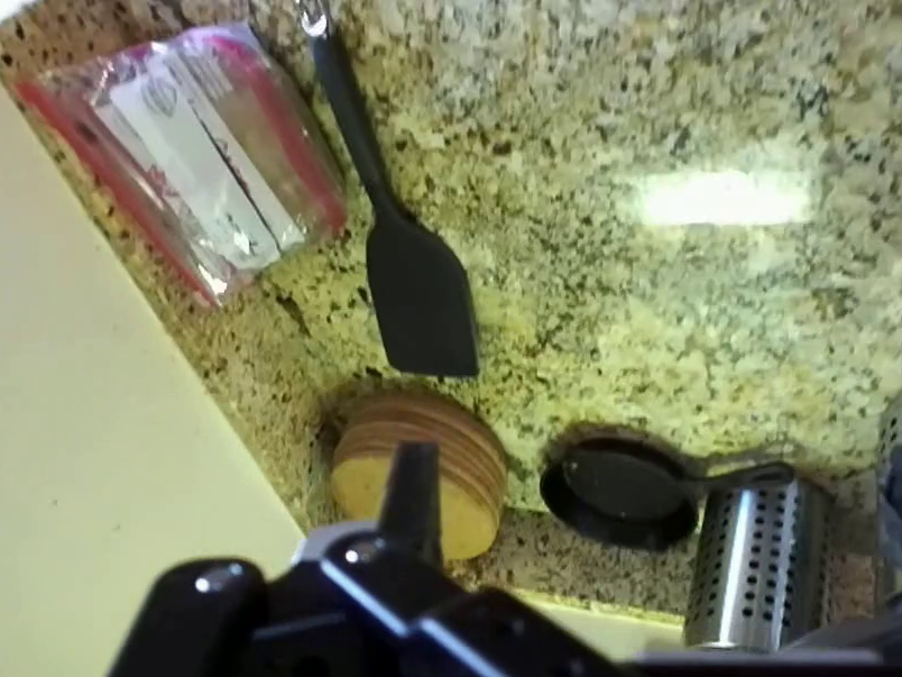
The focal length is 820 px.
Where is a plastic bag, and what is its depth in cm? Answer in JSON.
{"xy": [178, 113], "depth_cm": 55.9}
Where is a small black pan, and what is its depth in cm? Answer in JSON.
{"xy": [623, 492], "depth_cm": 83.4}
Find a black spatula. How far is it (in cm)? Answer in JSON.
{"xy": [413, 267], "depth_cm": 69.3}
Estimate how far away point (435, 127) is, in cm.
59.0
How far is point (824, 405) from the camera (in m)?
0.677
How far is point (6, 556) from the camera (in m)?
0.580
